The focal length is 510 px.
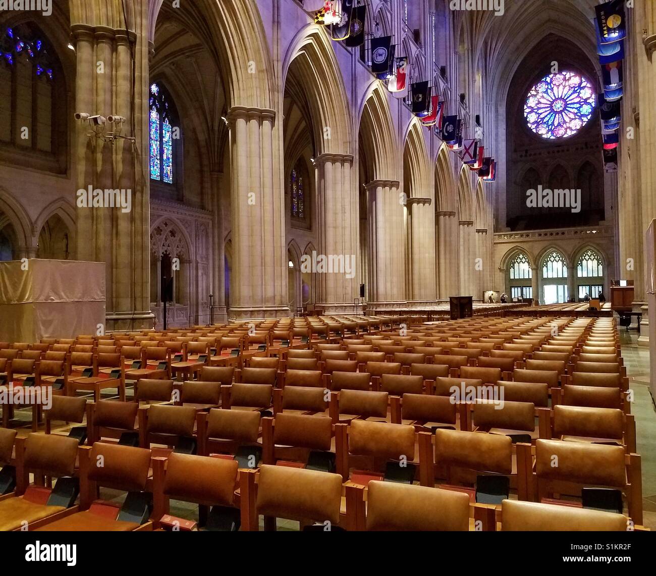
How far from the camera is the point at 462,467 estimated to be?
3203 mm

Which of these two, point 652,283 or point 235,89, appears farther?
point 235,89

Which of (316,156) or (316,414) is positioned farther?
(316,156)

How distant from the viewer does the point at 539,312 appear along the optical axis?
77.8ft

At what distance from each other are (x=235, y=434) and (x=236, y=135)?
14.1 metres

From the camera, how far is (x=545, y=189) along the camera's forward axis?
148ft

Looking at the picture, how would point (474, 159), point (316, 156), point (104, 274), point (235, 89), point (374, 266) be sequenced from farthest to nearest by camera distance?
point (474, 159), point (374, 266), point (316, 156), point (235, 89), point (104, 274)

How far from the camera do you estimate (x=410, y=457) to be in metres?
3.31

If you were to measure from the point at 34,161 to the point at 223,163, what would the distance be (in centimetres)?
1123

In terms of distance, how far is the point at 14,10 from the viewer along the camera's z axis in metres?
17.5

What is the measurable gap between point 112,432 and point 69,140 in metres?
18.9

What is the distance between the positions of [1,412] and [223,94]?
80.2 ft

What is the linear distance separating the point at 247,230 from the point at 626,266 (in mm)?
16807

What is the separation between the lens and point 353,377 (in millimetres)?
5484

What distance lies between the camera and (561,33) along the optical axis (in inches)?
1683

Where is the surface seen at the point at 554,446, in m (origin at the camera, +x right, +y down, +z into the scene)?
(1.30, 0.91, 2.94)

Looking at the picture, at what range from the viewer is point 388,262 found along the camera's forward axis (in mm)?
26156

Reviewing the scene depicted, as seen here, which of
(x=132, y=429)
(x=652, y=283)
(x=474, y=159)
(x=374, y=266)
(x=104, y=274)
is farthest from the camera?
(x=474, y=159)

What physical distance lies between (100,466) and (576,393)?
377 centimetres

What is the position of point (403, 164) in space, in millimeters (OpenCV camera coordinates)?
(4434, -7236, 29953)

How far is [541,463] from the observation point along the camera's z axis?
294cm

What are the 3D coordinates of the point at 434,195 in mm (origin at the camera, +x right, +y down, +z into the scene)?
(7329, -6342, 35000)
